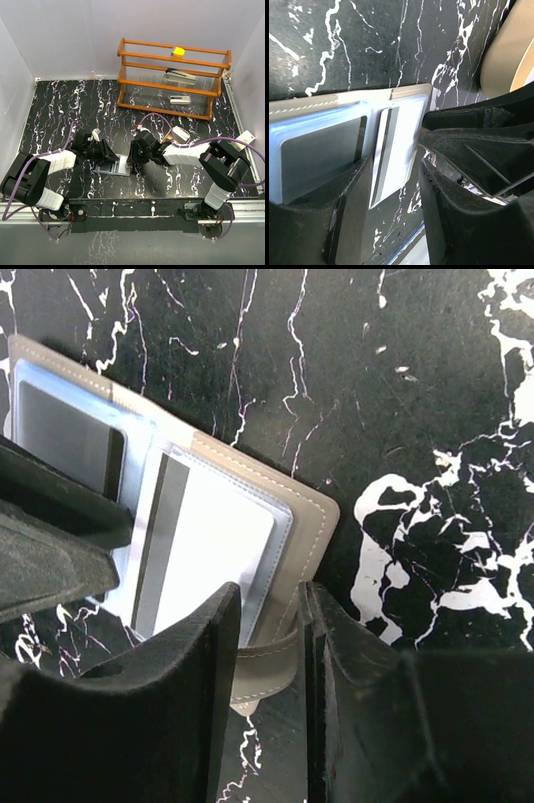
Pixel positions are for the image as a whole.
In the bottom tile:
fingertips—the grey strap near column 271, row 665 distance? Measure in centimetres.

The fingertips are 2.6 centimetres from the grey strap near column 271, row 665.

